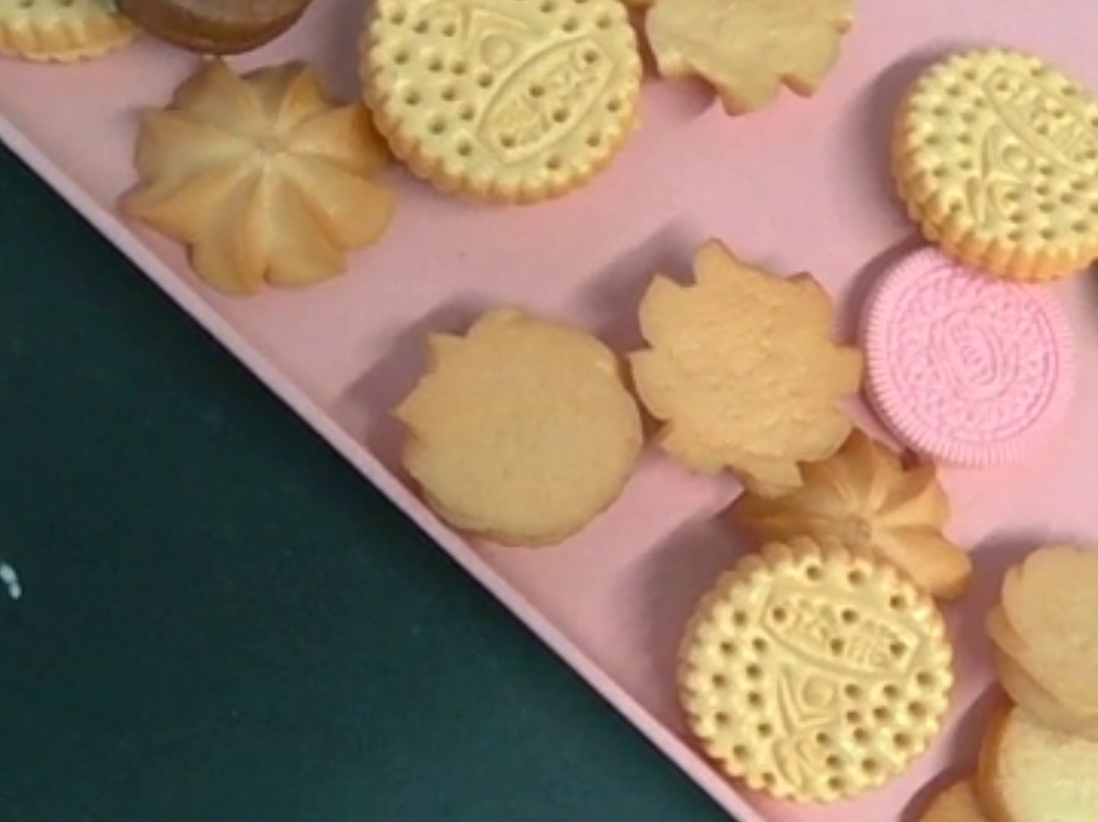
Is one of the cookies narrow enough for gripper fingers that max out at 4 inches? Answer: yes
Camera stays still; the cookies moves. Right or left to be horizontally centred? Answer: left
